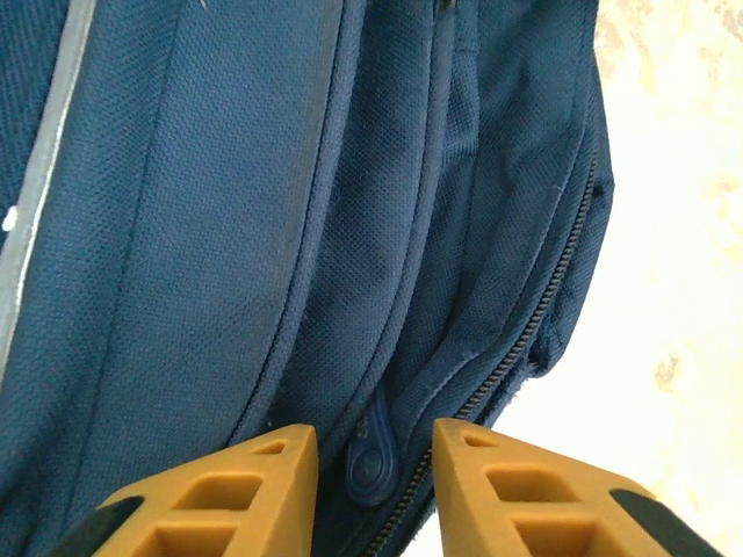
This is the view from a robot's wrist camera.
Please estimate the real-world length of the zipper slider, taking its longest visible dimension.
About 1 inch.

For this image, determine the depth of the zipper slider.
Approximately 4 inches.

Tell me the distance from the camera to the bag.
Estimated at 4 inches.

